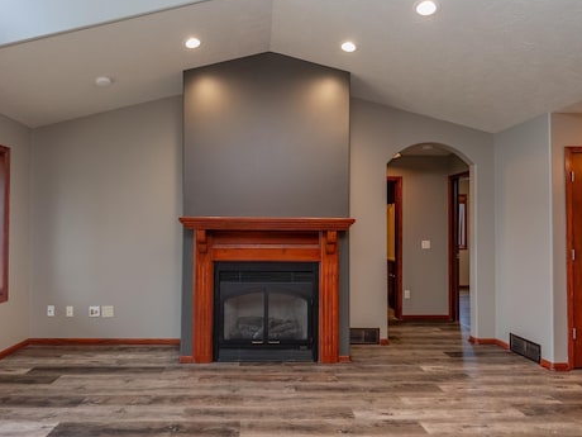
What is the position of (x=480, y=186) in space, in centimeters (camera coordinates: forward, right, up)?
(511, 214, 36)

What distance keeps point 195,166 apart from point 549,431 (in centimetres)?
337

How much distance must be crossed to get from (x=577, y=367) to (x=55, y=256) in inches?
209

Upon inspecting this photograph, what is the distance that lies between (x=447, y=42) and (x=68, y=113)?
368cm

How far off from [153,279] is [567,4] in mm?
4187

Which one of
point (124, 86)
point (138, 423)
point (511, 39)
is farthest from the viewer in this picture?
point (124, 86)

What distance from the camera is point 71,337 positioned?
4.57 metres

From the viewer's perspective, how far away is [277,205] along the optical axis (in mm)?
4142

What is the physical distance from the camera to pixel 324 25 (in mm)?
3547

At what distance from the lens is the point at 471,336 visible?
203 inches

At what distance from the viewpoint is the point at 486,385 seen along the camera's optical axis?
145 inches

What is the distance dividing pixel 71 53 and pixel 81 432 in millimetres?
2714

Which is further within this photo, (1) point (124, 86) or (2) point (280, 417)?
(1) point (124, 86)

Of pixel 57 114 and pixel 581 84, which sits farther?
pixel 57 114

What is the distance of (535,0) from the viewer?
112 inches

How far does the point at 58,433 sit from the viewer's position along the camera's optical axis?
2593 mm

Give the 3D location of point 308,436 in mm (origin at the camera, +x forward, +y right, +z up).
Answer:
(2678, 100, -1339)

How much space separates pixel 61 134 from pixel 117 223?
3.80ft

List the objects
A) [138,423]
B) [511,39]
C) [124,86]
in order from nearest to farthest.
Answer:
1. [138,423]
2. [511,39]
3. [124,86]

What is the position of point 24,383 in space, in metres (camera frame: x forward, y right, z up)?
(3.41, -2.19, -1.35)

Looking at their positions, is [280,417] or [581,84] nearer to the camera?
[280,417]

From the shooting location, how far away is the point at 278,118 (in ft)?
13.8

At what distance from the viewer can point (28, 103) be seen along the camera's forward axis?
12.9 ft
